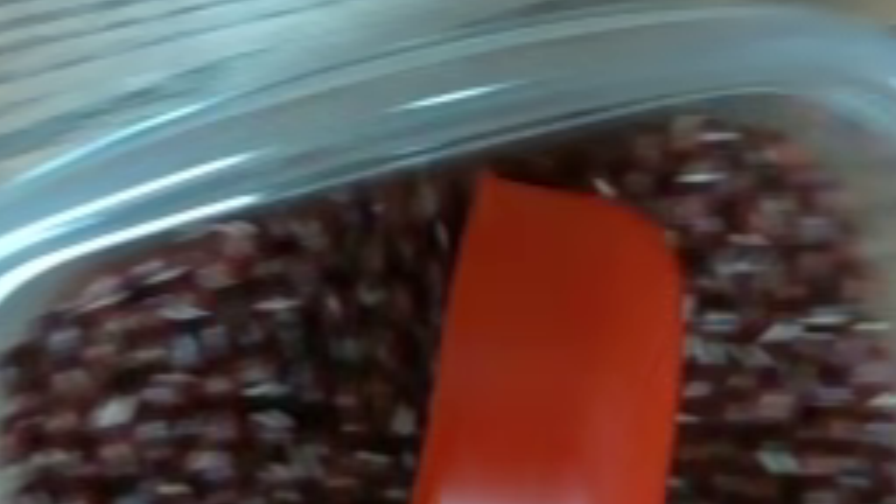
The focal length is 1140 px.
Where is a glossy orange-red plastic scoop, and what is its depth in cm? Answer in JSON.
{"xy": [537, 502], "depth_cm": 14.5}
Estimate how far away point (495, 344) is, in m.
0.149
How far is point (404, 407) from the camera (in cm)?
17.5
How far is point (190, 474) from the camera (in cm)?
17.3
